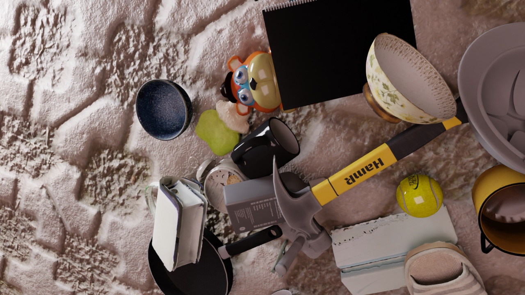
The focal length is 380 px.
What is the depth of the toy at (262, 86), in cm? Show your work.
Edges: (228, 60), (296, 109)
True size ≈ 13.6 cm
Apparent size = √((296 − 228)² + (109 − 60)²) = 84 px
Distance from the camera = focal length × true size ÷ apparent size = 380 × 13.6 ÷ 84 = 61.5 cm
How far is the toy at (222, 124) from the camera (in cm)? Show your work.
Edges: (249, 113), (213, 153)
True size ≈ 9.7 cm
Apparent size = √((249 − 213)² + (153 − 113)²) = 54 px
Distance from the camera = focal length × true size ÷ apparent size = 380 × 9.7 ÷ 54 = 68.3 cm
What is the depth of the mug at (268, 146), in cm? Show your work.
Edges: (240, 170), (291, 130)
True size ≈ 10.9 cm
Apparent size = √((291 − 240)² + (170 − 130)²) = 65 px
Distance from the camera = focal length × true size ÷ apparent size = 380 × 10.9 ÷ 65 = 63.7 cm
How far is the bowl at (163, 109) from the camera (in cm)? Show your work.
Edges: (163, 79), (163, 140)
True size ≈ 11.7 cm
Apparent size = 140 − 79 = 61 px
Distance from the camera = focal length × true size ÷ apparent size = 380 × 11.7 ÷ 61 = 72.9 cm
